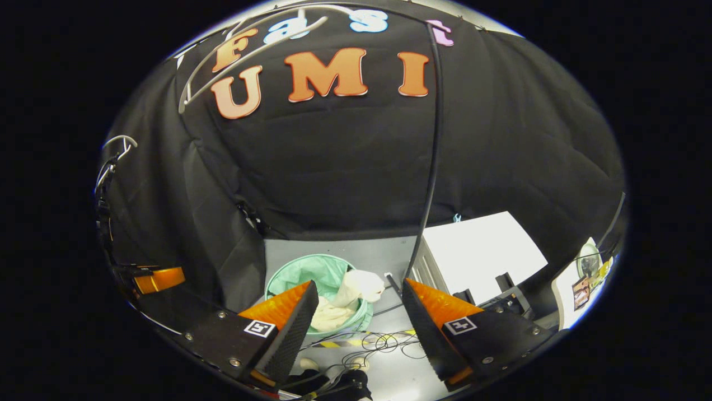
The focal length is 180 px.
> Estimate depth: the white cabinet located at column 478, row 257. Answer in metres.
0.503 m.
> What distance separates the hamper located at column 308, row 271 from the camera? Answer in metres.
0.731 m.
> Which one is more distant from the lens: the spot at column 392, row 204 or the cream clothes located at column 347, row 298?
The spot at column 392, row 204.
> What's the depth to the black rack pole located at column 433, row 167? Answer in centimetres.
42.6 cm.
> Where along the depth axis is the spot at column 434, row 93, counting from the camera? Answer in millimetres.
722 mm.
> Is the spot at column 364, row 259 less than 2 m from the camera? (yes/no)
Yes.
